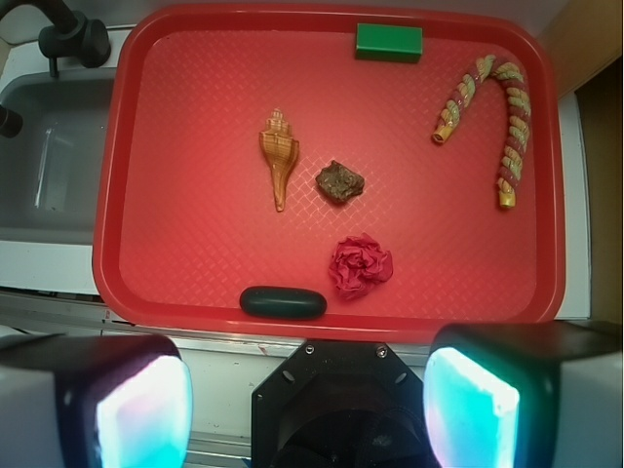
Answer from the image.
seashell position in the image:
(x=280, y=157)
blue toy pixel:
can't see any blue toy
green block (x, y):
(x=388, y=41)
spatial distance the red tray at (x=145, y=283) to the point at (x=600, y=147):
441 millimetres
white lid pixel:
no white lid visible
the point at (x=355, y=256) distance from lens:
252 millimetres
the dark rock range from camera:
271 millimetres
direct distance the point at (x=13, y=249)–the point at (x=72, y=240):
69 millimetres
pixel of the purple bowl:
no purple bowl in this image
